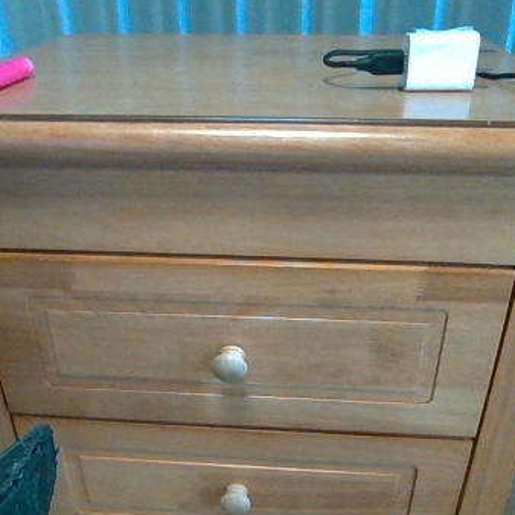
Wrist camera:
Does a leftward translation of the gripper move it away from the round knob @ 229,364?
A. Yes
B. No
B. No
In the wrist camera image, does the drawer @ 332,346 need to be moved right or left to be at the round knob?
A. right
B. left
B. left
To reach the round knob, which way would the white charger block @ 442,57 need to slide across the image, right or left?
A. left
B. right
A. left
Which vertical direction, in this photo, should the gripper move to put distance between itself and the white charger block @ 442,57?
A. down
B. up
A. down
Pick up or down. In the frame, which way is the round knob from the white charger block @ 442,57?
A. up
B. down
B. down
